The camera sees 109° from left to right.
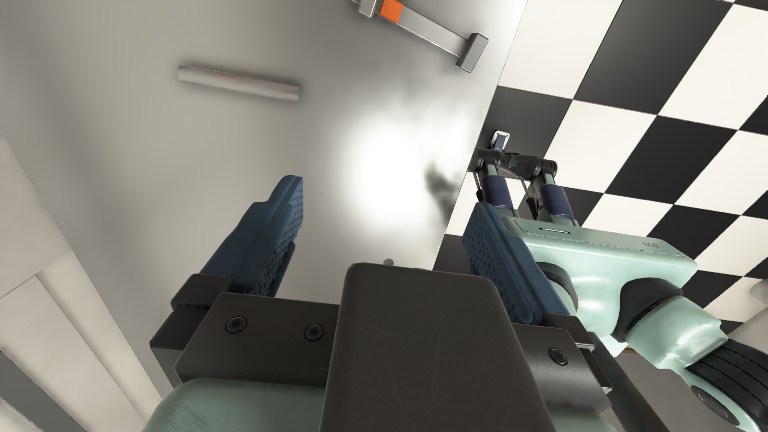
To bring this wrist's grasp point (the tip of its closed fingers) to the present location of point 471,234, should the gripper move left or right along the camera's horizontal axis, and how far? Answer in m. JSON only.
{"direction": "right", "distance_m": 0.047}

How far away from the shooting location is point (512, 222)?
0.555m

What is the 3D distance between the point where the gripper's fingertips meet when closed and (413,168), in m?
0.258

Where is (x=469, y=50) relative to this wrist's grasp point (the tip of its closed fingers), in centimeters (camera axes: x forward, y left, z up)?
(14.1, -9.1, 17.6)

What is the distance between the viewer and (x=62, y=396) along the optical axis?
0.579 m

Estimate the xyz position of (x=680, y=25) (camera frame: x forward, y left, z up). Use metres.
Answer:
(1.049, -1.126, 0.723)

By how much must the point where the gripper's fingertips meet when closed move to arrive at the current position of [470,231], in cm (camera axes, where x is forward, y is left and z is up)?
(-0.4, -4.6, -1.2)

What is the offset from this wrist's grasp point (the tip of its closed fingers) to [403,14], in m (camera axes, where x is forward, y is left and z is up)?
(0.140, -0.019, 0.214)

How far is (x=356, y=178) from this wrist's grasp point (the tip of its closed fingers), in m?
0.266

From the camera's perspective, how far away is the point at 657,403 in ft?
5.334

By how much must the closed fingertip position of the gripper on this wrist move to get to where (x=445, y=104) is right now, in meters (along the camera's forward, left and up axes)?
(0.197, -0.077, 0.140)

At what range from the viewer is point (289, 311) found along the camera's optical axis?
0.068 metres

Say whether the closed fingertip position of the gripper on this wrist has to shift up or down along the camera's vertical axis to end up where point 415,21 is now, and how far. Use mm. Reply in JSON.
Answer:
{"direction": "up", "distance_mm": 209}

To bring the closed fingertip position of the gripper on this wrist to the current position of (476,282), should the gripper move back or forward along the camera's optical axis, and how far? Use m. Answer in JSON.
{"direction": "back", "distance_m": 0.102}

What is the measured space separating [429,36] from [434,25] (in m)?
0.011

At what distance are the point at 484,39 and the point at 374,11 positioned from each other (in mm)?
121

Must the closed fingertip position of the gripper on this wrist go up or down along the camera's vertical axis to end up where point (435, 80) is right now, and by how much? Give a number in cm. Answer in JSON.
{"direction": "up", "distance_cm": 16.3}

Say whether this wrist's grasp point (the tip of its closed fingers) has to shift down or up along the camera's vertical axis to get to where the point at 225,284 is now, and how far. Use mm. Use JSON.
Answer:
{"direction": "down", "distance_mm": 24}

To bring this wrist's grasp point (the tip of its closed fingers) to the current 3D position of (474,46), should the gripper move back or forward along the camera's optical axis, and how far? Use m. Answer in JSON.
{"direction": "forward", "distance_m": 0.139}

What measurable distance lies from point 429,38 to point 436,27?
0.040 feet
